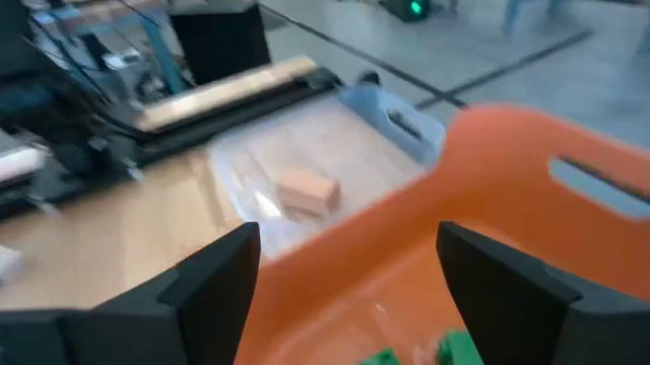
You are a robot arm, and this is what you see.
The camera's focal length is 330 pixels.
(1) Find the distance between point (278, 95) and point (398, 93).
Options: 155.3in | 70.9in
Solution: 70.9in
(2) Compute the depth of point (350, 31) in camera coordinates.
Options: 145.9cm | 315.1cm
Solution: 315.1cm
